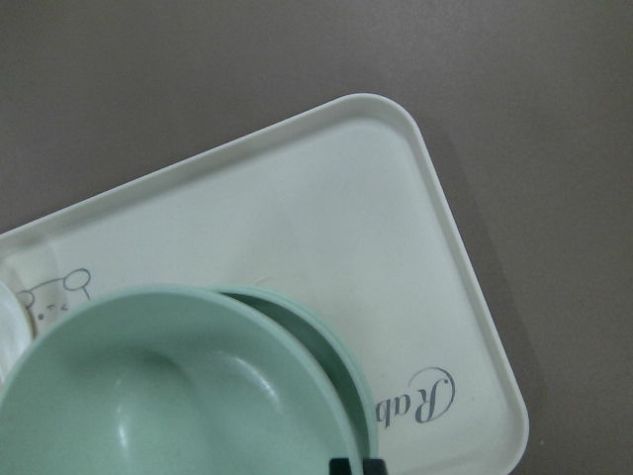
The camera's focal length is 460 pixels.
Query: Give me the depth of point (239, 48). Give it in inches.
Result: 11.0 in
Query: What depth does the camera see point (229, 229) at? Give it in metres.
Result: 0.274 m
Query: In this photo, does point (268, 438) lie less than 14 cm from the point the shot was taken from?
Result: no
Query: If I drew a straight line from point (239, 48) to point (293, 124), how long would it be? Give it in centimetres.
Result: 6.2 cm
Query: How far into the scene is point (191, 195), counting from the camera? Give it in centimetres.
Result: 27.9 cm
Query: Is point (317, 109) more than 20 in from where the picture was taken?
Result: no
